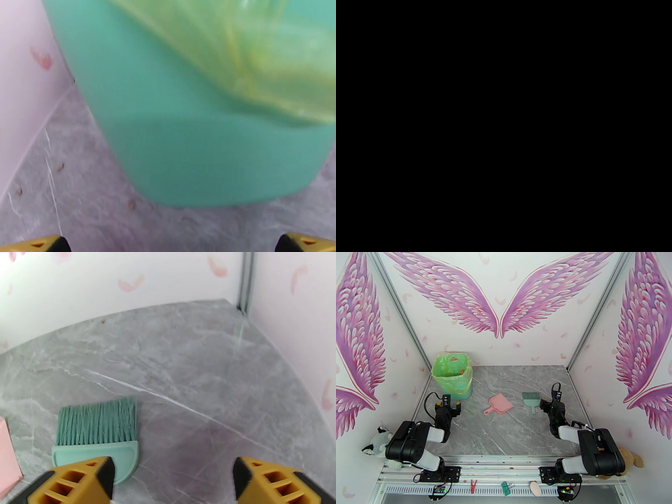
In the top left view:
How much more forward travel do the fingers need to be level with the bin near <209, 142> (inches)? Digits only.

1.7

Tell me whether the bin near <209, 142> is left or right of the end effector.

right

